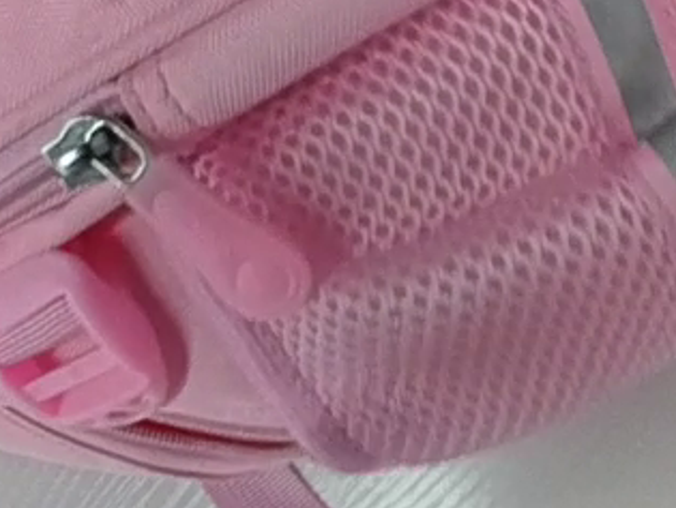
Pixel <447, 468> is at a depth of 18 centimeters.
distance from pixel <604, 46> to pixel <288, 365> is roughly 7 centimeters
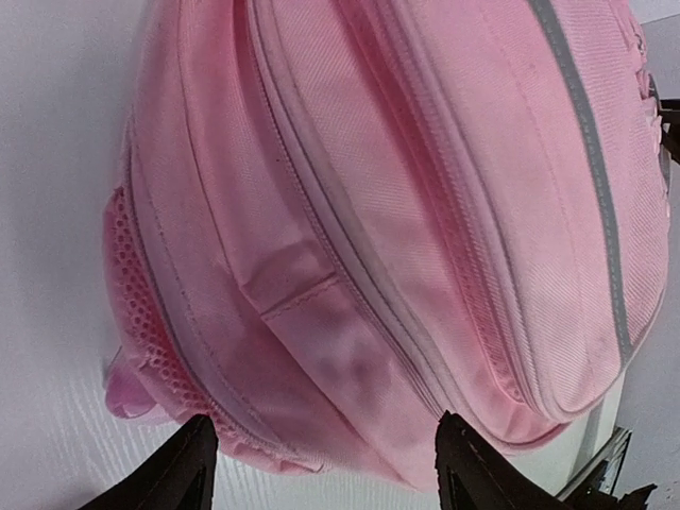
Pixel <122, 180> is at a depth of 15 centimeters.
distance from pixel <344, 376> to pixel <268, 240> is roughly 7 centimeters
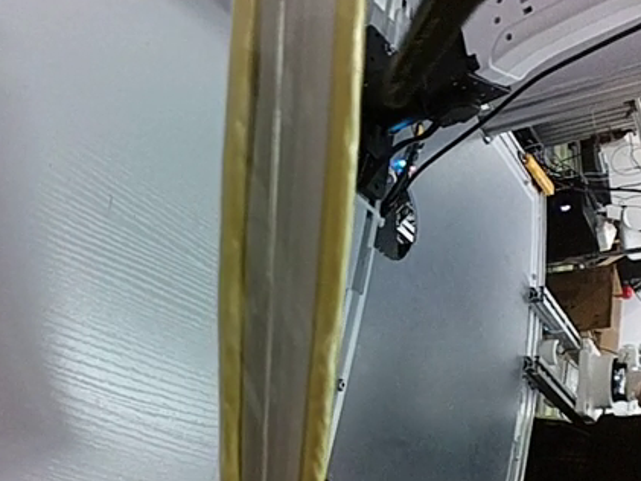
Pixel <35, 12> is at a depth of 28 centimeters.
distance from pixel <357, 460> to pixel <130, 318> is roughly 25 centimeters
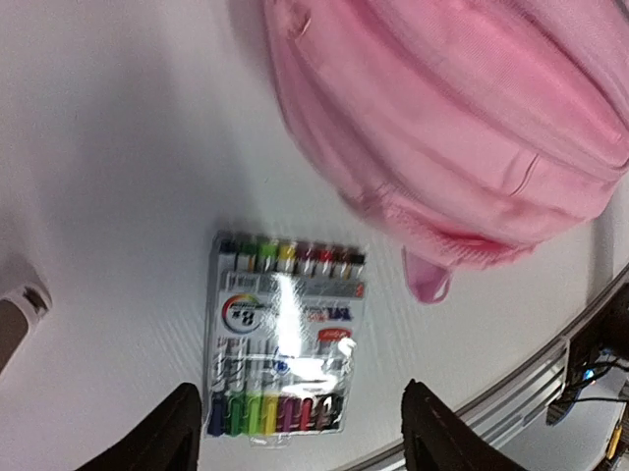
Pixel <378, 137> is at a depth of 14 centimeters.
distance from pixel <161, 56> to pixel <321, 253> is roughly 16 centimeters
